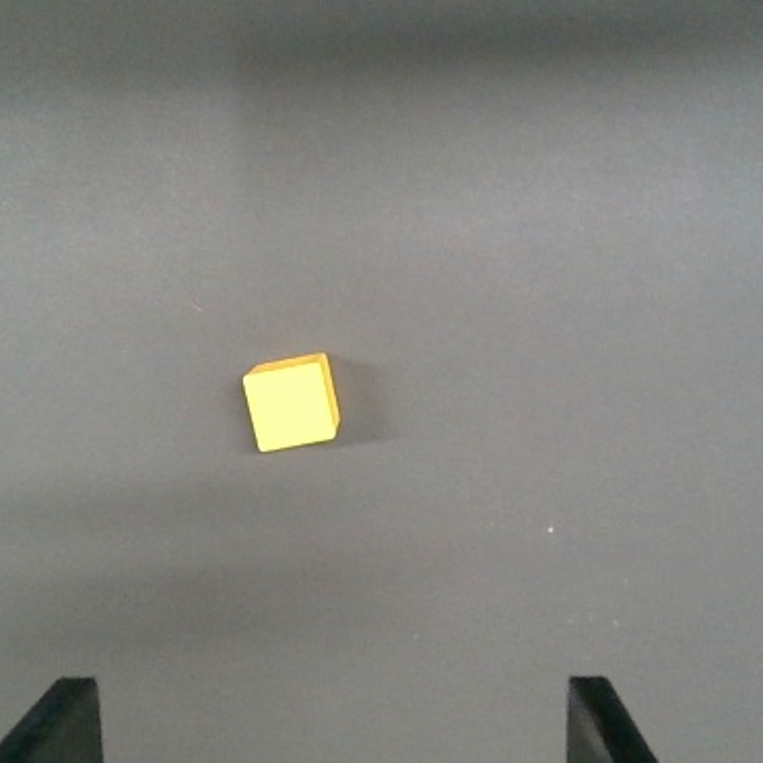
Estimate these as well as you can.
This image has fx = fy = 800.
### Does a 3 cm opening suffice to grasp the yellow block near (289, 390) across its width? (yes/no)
No

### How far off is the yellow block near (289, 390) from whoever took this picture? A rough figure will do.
Approximately 0.50 m

